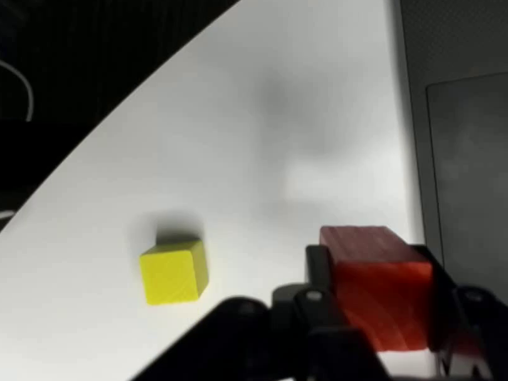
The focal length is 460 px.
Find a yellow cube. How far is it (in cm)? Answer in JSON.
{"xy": [173, 262], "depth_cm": 25.1}
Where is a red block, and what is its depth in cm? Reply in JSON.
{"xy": [382, 270], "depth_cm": 14.0}
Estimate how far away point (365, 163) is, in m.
0.262
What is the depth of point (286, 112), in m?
0.259
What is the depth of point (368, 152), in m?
0.261
